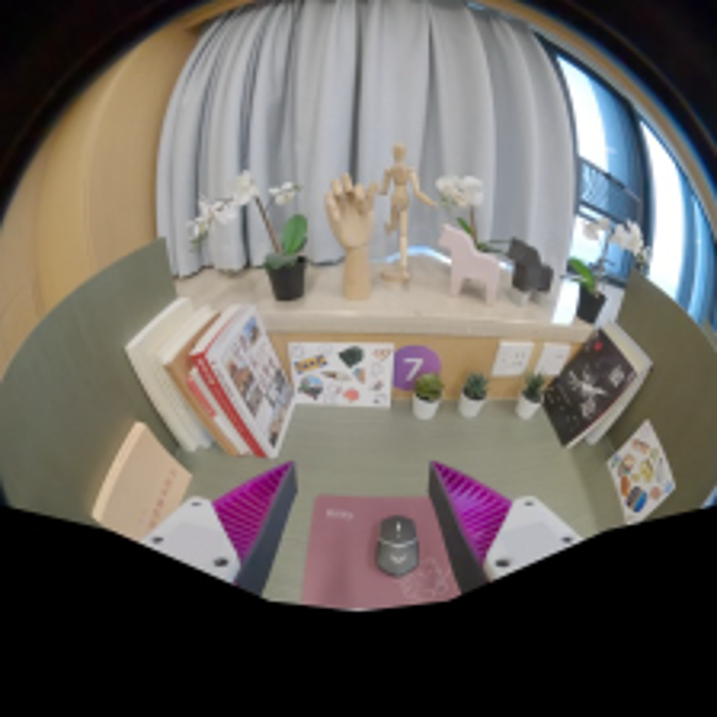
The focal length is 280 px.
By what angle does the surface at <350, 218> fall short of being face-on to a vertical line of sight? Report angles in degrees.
Approximately 83°
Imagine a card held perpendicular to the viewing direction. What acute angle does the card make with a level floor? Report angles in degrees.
Approximately 54°
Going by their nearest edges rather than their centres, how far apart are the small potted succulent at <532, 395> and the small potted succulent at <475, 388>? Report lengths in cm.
Approximately 7.6 cm
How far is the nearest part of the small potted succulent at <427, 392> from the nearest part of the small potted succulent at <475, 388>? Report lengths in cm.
Approximately 4.3 cm
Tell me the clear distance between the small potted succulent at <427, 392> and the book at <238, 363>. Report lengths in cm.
Approximately 25.6 cm
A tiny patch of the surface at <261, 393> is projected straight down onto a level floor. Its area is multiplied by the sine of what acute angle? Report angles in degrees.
Approximately 13°
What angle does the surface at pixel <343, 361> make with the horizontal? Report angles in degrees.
Approximately 81°
